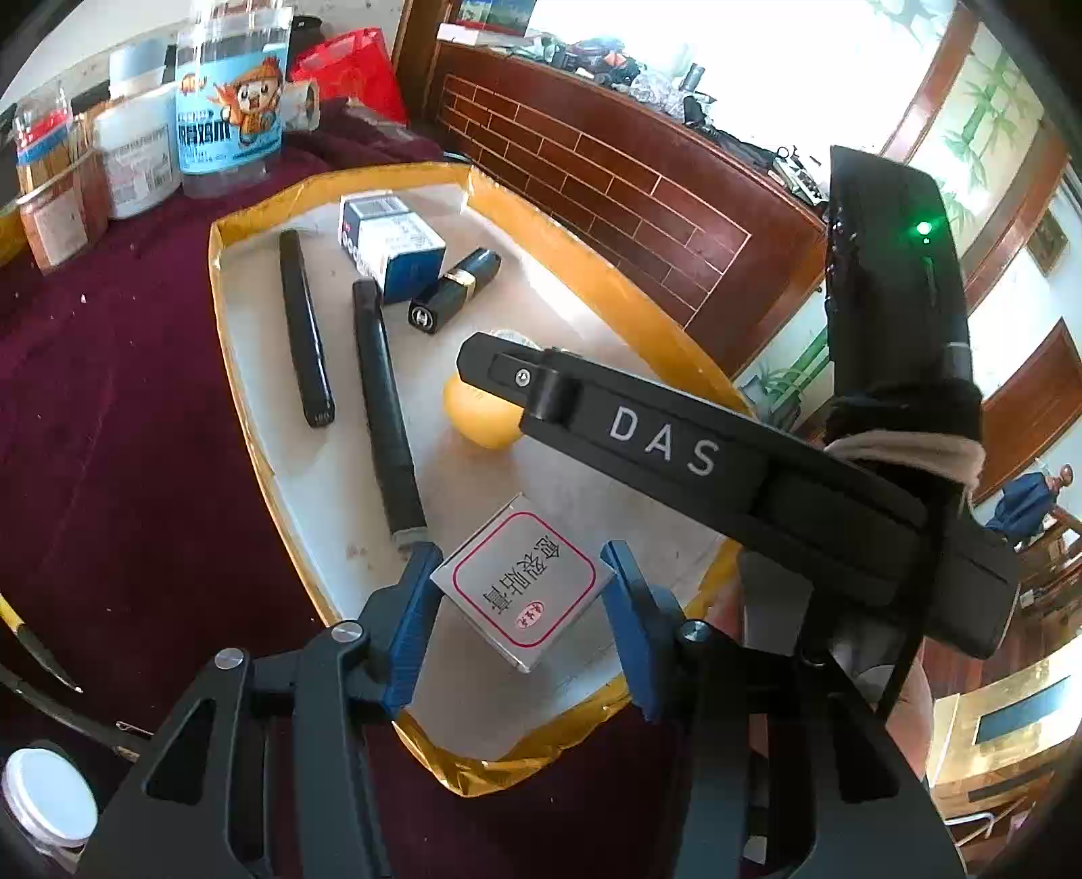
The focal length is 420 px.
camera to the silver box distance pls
9.7 cm

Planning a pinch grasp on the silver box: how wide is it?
3.2 cm

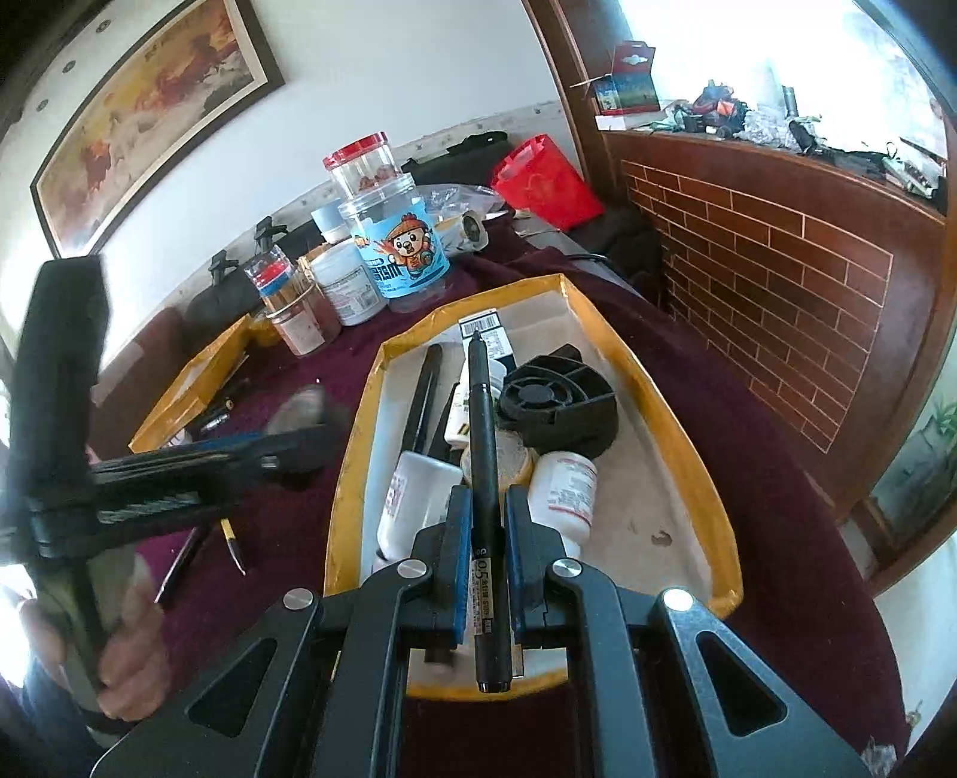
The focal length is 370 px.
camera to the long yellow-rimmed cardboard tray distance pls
14.4 cm

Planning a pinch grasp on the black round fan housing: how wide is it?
7.2 cm

